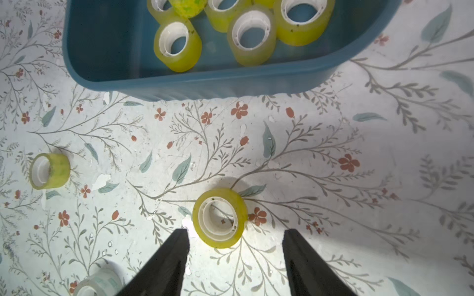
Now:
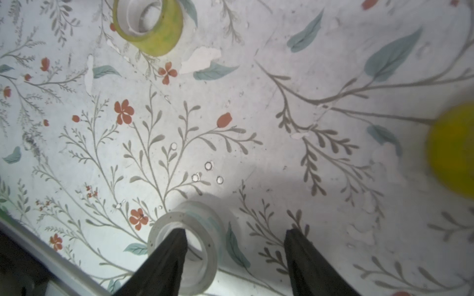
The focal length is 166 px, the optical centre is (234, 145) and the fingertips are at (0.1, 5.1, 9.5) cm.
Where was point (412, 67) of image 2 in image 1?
[190, 175]
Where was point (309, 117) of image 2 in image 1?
[153, 206]
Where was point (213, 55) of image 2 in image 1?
[107, 178]
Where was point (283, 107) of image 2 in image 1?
[141, 203]
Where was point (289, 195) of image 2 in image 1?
[150, 254]
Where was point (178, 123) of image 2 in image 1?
[92, 220]
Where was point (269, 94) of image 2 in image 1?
[134, 196]
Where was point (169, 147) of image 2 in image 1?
[89, 236]
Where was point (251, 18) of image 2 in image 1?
[122, 157]
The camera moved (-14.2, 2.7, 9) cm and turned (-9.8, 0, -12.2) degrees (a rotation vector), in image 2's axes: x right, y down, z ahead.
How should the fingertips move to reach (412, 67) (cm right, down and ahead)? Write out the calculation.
In image 1: (190, 175)
Lens distortion: small
Corrected for the turn = (190, 175) rotated by (9.8, 0, 12.2) degrees = (188, 137)
Disparity in x = 188 - 412 = -224 px
Pixels from centre = 188 - 234 = -46 px
Depth = (focal length × move right - pixels from centre × move ahead) / disparity = (166 × (-14.2) - (-46) × 9) / (-224) = (-2357.2 - (-414)) / (-224) = -1943.2 / (-224) = 8.7 cm
Right of the camera ≈ 9.4 cm
Down from the camera ≈ -3.8 cm
Offset = (right, down, depth) - fingertips = (9.4, -3.8, 8.7) - (0.1, 5.1, 9.5) = (9.3, -8.9, -0.8) cm
Would the fingertips close on that exact spot? no
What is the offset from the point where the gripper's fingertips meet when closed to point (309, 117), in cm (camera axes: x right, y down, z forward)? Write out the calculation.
In image 1: (153, 206)
Lens distortion: small
Corrected for the turn = (153, 206) rotated by (9.8, 0, 12.2) degrees = (148, 158)
Disparity in x = 148 - 309 = -161 px
Pixels from centre = 148 - 234 = -86 px
Depth = (focal length × move right - pixels from centre × move ahead) / disparity = (166 × (-14.2) - (-86) × 9) / (-161) = (-2357.2 - (-774)) / (-161) = -1583.2 / (-161) = 9.8 cm
Right of the camera = (x - centre x) × depth / focal length = (309 - 234) × 9.8 / 166 = 4.4 cm
Down from the camera = (y - centre y) × depth / focal length = (117 - 145) × 9.8 / 166 = -1.7 cm
Offset = (right, down, depth) - fingertips = (4.4, -1.7, 9.8) - (0.1, 5.1, 9.5) = (4.3, -6.8, 0.3) cm
Would the fingertips close on that exact spot? no
